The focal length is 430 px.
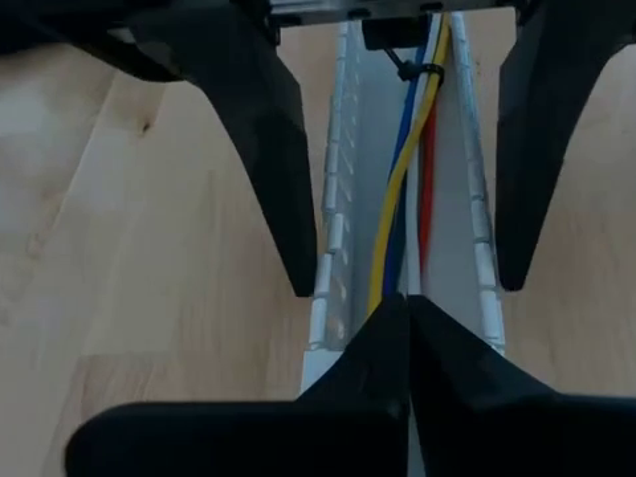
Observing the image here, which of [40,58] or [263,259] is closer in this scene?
[263,259]

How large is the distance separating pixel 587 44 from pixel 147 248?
0.626 feet

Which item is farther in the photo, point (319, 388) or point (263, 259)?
point (263, 259)

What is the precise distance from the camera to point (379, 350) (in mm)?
74

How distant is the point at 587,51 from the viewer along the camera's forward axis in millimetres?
93

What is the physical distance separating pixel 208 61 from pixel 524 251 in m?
0.091

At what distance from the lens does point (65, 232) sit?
9.15 inches

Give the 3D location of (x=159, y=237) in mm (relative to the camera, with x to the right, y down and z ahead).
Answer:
(-75, 0, 213)

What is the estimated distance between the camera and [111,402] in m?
0.177

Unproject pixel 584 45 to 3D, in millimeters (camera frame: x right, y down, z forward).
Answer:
(61, -44, 93)

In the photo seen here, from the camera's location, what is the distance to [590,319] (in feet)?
0.454

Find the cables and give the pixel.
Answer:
[406,158]

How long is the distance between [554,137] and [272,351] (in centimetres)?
12.1

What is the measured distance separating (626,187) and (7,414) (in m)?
0.265

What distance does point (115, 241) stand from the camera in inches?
8.64

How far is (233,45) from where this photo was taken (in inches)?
4.04

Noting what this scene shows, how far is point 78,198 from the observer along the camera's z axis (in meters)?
0.243

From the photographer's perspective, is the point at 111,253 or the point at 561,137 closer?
the point at 561,137
